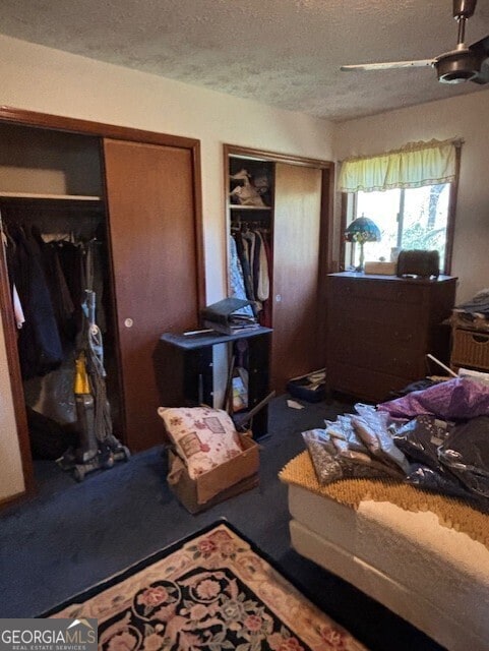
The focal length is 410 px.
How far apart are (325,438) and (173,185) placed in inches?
74.8

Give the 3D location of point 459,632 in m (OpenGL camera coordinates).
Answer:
(0.63, -0.90, -1.22)

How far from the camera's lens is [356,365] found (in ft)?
10.8

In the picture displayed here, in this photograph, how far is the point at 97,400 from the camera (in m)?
2.54

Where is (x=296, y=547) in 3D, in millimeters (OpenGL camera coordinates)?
(212, -906, -1689)

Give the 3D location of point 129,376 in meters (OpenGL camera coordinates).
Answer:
(-0.75, -0.34, -2.72)

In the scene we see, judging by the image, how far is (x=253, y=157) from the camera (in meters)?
3.14

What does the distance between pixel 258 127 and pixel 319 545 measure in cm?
281

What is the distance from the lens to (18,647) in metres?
1.40

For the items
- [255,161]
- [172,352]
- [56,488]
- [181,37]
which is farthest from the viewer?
[255,161]

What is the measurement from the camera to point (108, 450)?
2.69 metres

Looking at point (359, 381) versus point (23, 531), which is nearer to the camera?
point (23, 531)

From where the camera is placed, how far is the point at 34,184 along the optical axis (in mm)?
2711

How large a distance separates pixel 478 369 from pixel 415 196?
1.52 meters

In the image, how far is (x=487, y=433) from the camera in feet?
4.57

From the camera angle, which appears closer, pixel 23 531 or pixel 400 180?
pixel 23 531

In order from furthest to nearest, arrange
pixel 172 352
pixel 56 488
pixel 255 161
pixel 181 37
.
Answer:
pixel 255 161, pixel 172 352, pixel 56 488, pixel 181 37

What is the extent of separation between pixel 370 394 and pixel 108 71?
2.79 meters

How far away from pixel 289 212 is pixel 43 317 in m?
2.12

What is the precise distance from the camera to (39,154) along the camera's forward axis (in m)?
2.70

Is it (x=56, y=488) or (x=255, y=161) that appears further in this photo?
(x=255, y=161)

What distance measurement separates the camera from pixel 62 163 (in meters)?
2.78

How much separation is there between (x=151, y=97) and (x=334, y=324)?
2092 mm
